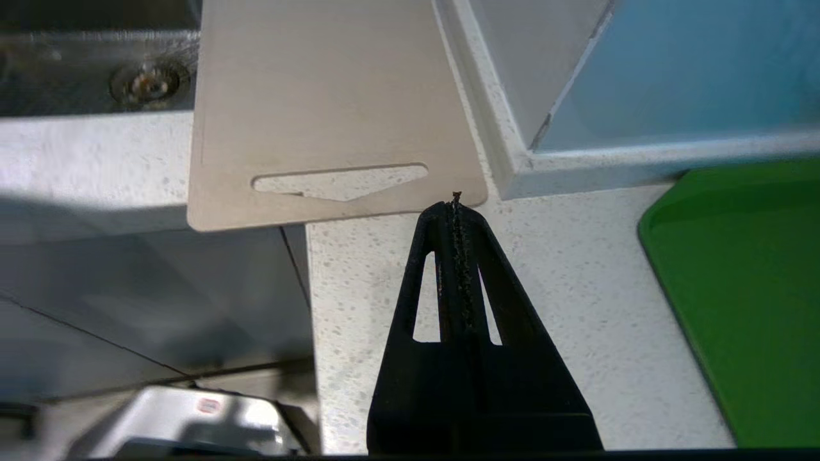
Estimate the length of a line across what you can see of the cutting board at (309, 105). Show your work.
True span: about 24.4 cm
Edges: (194, 116), (458, 93)
Span in pixels = sqrt((458 - 194)^2 + (116 - 93)^2) = 265 px
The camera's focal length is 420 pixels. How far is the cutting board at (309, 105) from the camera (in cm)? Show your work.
Depth = focal length * true span / span in pixels = 420 * 24.4 / 265 = 38.7 cm
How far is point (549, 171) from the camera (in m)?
0.333
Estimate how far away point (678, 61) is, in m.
0.258
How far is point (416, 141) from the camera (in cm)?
37.5
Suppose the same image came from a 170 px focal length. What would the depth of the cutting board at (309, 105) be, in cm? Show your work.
Depth = focal length * true span / span in pixels = 170 * 24.4 / 265 = 15.7 cm
